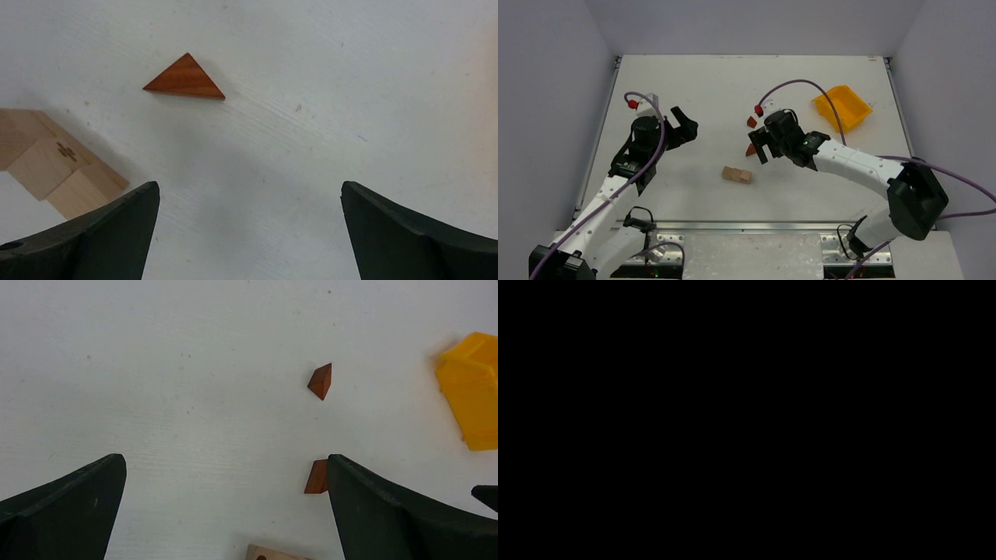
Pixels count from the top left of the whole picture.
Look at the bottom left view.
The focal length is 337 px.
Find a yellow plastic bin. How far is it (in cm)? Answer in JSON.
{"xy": [481, 389], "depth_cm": 51.2}
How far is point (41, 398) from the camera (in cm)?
28.0
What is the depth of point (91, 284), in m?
0.318
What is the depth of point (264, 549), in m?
0.324
